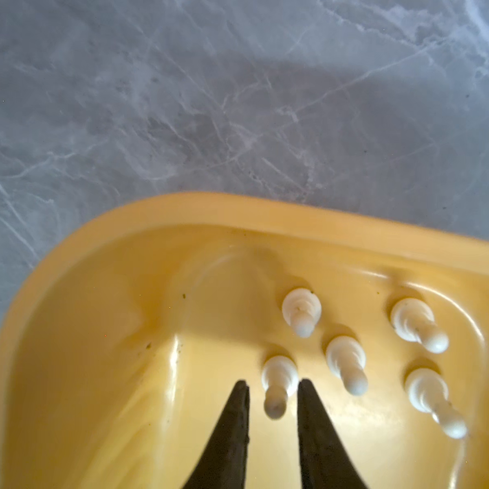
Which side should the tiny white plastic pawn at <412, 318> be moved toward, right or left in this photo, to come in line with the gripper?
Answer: left
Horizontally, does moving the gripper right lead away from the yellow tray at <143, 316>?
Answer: yes
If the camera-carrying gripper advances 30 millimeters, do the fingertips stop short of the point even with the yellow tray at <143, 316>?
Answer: no
